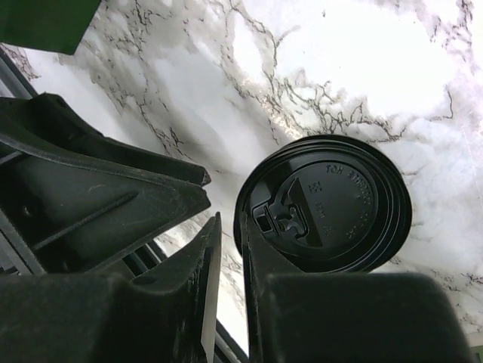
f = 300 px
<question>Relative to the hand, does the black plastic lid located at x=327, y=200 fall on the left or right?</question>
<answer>right</answer>
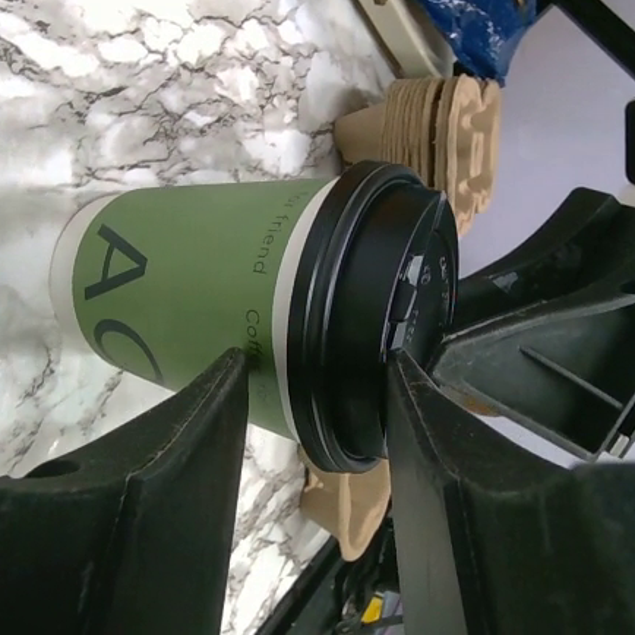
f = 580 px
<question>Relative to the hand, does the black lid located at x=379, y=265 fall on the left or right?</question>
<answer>right</answer>
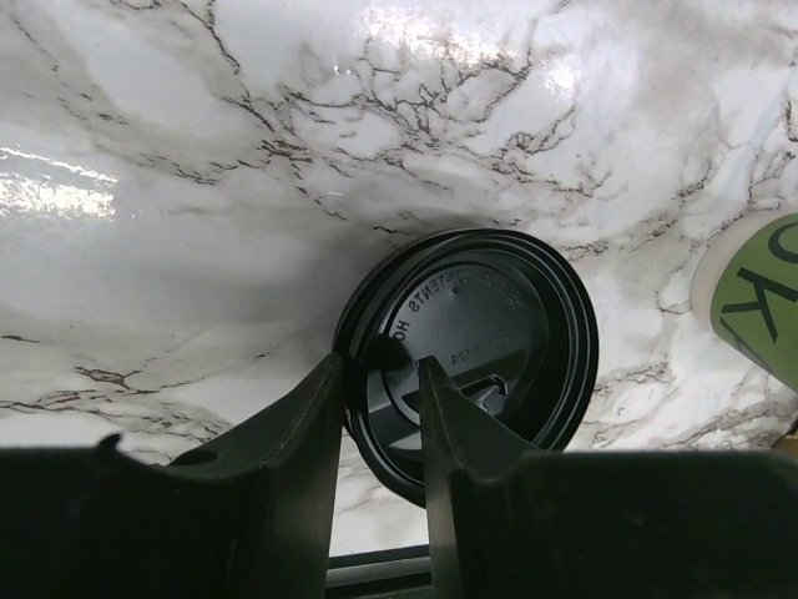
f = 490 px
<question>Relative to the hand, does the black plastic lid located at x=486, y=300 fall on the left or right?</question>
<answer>right</answer>
